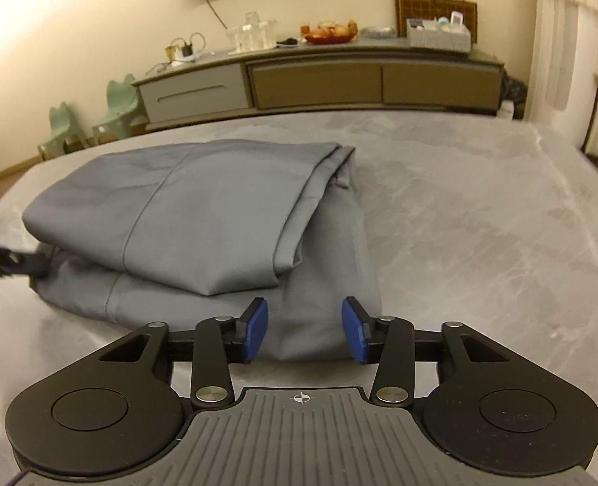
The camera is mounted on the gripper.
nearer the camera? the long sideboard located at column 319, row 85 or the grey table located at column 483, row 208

The grey table is closer.

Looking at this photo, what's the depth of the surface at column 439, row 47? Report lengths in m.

Roughly 1.005 m from the viewpoint.

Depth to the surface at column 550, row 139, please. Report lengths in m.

The camera is 0.379 m from the surface at column 550, row 139.

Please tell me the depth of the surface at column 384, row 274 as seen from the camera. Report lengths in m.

0.244 m, roughly.

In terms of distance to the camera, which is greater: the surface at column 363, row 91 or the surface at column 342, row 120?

The surface at column 363, row 91, I'd say.

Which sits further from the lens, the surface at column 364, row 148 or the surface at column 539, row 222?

Farther: the surface at column 364, row 148

